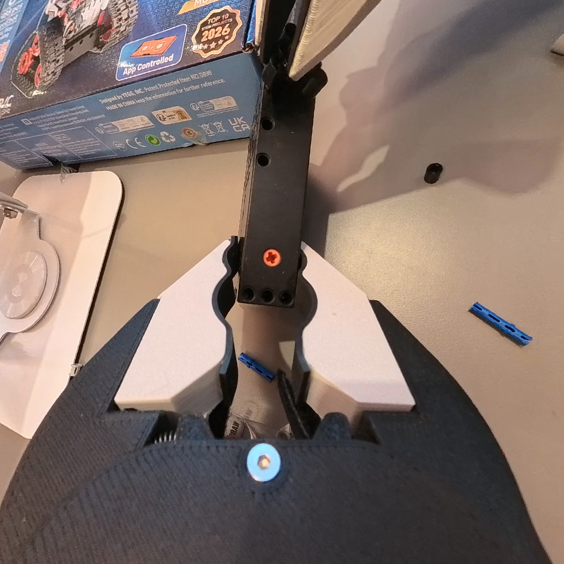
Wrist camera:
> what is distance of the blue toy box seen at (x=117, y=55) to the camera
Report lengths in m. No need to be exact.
Approximately 0.17 m.
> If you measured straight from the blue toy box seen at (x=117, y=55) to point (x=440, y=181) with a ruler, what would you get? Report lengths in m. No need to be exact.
They're about 0.22 m apart.
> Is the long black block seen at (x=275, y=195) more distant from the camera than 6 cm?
yep
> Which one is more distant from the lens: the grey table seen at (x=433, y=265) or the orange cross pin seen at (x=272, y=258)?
That would be the grey table.
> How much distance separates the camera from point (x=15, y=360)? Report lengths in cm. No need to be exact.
About 22 cm from the camera.
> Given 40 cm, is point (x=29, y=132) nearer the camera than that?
yep
